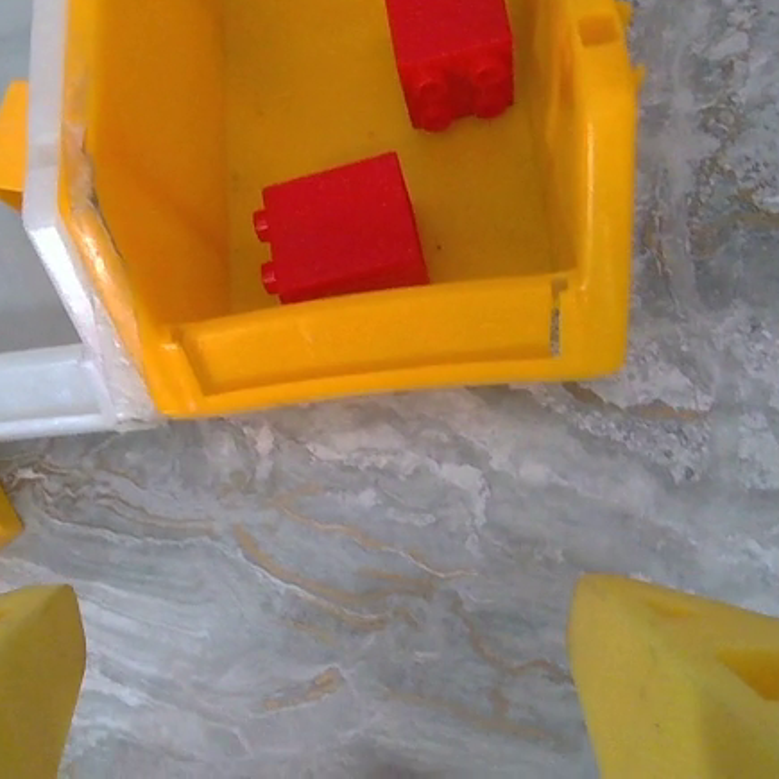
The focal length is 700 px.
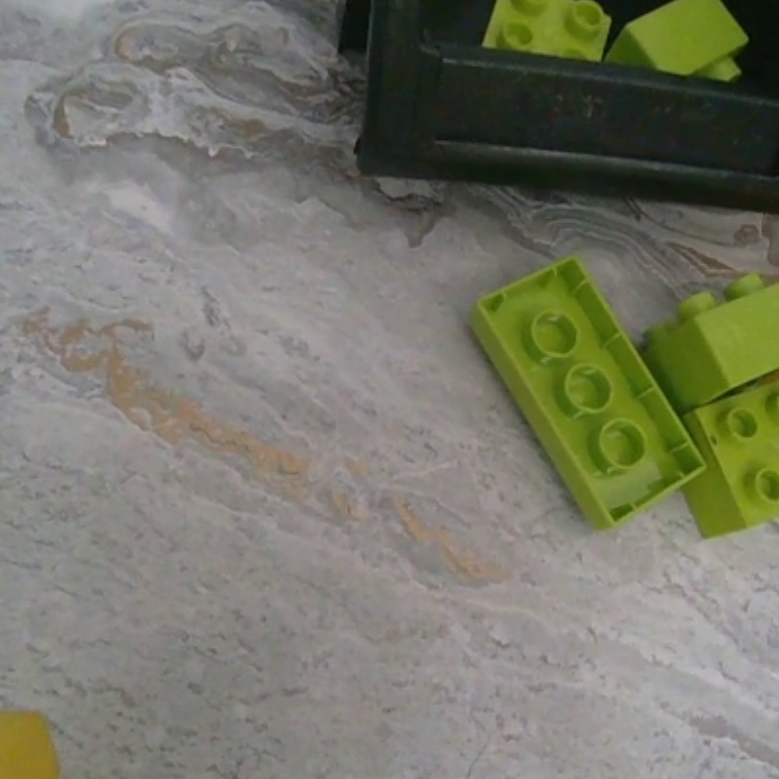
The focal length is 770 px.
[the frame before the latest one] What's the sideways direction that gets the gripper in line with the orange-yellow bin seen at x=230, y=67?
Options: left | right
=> left
